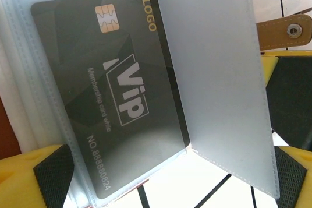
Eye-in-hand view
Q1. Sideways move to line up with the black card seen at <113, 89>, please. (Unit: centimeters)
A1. I'd say 2.5 cm left.

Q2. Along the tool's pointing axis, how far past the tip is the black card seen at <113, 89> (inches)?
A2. Looks like 0.7 in.

